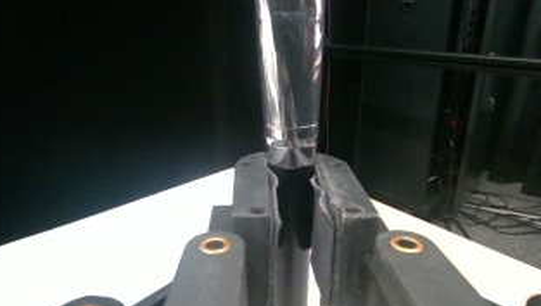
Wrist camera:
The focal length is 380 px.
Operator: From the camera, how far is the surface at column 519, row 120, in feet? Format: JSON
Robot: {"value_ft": 5.8}
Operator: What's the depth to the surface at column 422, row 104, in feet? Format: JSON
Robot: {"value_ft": 4.6}
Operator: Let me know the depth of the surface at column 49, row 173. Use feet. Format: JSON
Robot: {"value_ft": 2.9}
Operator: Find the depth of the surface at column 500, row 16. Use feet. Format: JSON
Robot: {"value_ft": 4.3}
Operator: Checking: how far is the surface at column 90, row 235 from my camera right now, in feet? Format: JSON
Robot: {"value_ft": 1.3}
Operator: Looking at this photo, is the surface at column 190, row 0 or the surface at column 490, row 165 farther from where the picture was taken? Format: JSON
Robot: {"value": "surface at column 490, row 165"}
